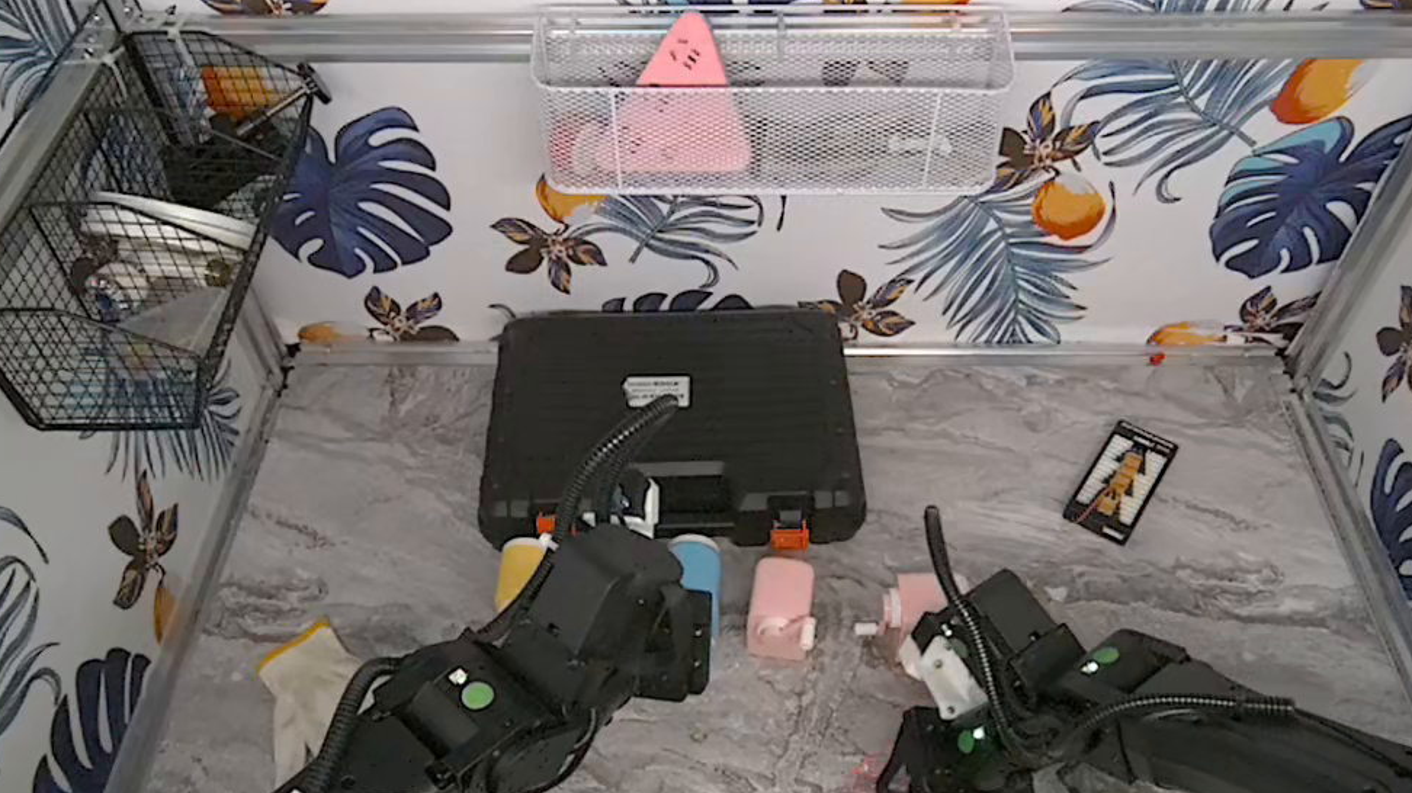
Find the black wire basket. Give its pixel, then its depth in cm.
(98, 273), 85.0 cm
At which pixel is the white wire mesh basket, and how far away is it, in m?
(638, 98), 0.934 m
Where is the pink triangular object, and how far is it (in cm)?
(682, 118), 92.1 cm
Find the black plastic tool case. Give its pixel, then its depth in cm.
(574, 398), 110.3 cm
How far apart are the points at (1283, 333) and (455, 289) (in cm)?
96.3
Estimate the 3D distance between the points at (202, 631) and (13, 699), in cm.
19.7
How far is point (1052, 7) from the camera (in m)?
0.946
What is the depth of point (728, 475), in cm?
104.6
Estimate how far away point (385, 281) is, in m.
1.212
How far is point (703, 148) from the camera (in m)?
0.903
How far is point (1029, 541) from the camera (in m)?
1.085
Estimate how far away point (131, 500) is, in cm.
101.3
